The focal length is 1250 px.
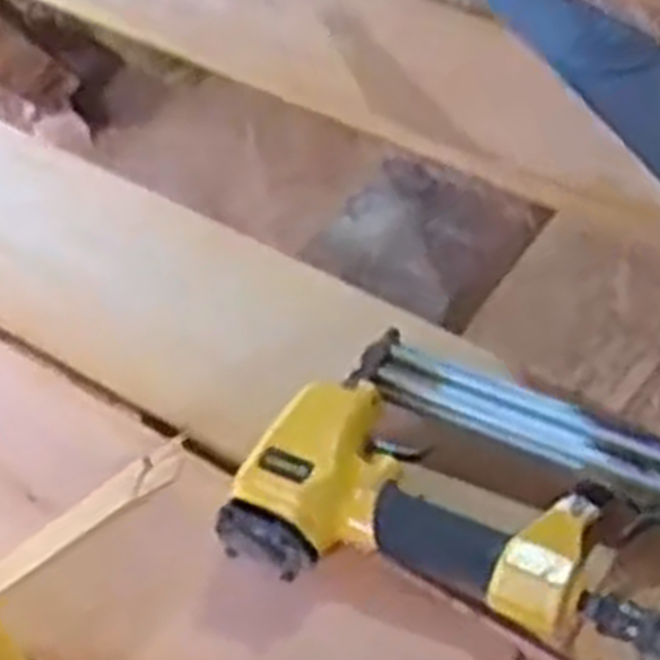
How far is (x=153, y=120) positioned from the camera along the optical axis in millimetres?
2209

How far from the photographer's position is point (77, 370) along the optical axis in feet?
2.871

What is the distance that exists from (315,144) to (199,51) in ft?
2.769

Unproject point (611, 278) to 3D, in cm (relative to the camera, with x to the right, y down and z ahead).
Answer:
(38.9, -7.1, 171.0)

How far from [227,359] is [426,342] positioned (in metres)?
0.141

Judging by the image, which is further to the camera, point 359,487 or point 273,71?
point 273,71

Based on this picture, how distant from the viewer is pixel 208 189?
1982 millimetres

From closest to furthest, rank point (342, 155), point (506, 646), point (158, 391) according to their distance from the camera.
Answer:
1. point (506, 646)
2. point (158, 391)
3. point (342, 155)

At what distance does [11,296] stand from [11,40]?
42.86 inches

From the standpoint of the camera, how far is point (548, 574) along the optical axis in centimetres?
67.2

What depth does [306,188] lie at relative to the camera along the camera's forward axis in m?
1.940

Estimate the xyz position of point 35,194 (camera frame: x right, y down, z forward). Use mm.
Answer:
(-216, -100, 922)

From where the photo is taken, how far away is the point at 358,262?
35.46 inches

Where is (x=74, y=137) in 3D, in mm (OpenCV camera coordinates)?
(-434, -328, 2128)

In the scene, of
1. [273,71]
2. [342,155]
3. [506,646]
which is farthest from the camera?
[342,155]

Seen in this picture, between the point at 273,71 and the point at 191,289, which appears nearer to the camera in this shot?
the point at 191,289

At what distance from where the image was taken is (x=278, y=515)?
2.270 feet

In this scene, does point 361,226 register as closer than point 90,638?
No

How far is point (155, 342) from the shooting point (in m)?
0.874

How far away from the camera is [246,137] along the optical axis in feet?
6.672

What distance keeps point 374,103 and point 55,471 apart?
394 mm

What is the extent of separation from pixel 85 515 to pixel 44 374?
1.117 feet
